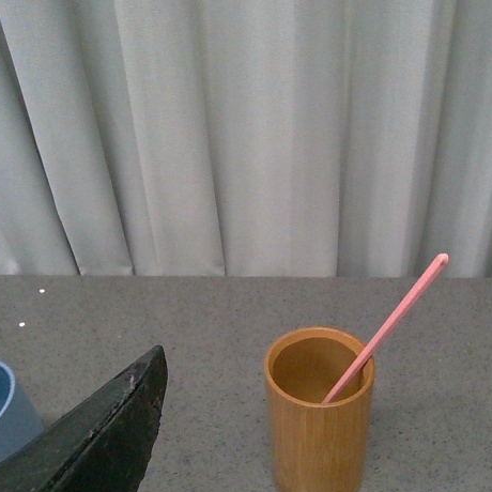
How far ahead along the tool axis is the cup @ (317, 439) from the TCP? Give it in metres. 0.115
